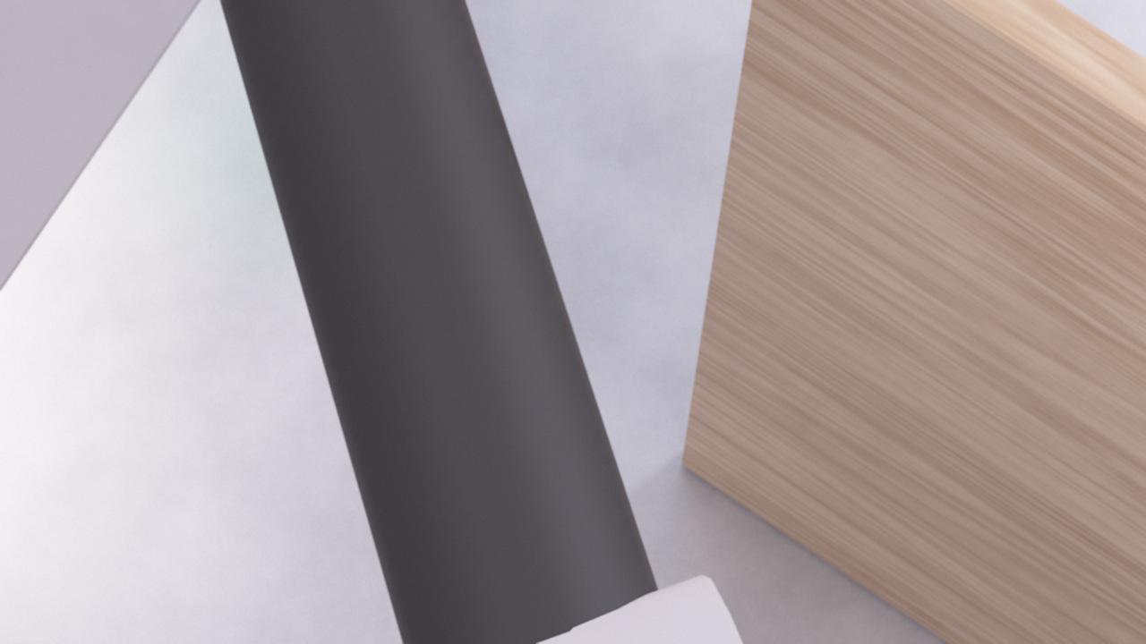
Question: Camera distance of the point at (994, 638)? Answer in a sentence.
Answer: The depth is 1.51m.

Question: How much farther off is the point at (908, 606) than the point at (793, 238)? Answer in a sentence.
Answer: It's 0.36m deeper.

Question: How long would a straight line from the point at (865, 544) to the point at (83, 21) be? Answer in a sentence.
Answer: I'd say 0.95m.

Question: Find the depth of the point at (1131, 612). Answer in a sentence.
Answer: It's 1.34m away.

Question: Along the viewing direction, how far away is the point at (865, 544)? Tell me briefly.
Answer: Close to 1.50m.

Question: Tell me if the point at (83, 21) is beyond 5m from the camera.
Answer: nope

